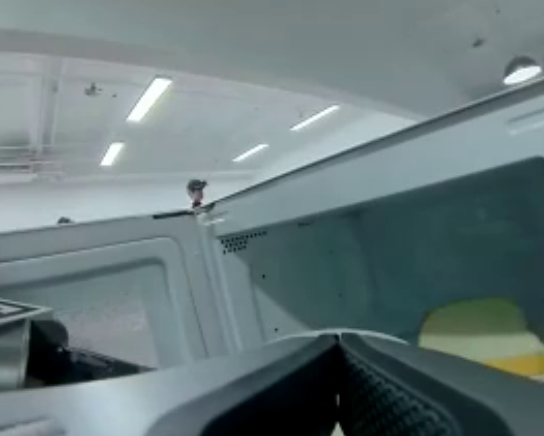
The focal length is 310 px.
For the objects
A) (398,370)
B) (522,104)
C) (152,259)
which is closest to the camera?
(398,370)

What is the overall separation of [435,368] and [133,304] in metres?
0.26

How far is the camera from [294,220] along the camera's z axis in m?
0.23

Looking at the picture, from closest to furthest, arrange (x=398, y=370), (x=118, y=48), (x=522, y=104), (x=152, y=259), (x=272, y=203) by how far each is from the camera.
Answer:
(x=398, y=370) → (x=522, y=104) → (x=272, y=203) → (x=152, y=259) → (x=118, y=48)

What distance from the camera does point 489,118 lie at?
0.12 m

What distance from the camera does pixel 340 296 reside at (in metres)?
0.44

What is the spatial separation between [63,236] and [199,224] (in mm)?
121

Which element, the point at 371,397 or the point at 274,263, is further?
the point at 274,263

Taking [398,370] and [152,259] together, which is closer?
[398,370]

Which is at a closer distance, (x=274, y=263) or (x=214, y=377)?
(x=214, y=377)

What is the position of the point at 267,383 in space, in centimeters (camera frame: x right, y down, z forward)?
(-0.2, 4.3, 7.8)

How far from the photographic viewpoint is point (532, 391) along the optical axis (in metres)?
0.05

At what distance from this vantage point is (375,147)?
0.547 ft

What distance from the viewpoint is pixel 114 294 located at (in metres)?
0.27

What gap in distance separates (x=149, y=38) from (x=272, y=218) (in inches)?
80.05

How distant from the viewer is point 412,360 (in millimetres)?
82

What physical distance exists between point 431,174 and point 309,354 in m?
0.11

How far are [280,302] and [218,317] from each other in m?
0.09

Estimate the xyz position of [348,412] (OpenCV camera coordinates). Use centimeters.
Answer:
(2.4, 6.9, 9.9)

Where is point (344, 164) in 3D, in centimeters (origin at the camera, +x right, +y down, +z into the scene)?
(4.3, -3.3, 18.4)

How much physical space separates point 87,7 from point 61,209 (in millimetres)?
4709

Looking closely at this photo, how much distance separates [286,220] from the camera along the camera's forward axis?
0.23 m

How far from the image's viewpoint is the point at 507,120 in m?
0.11
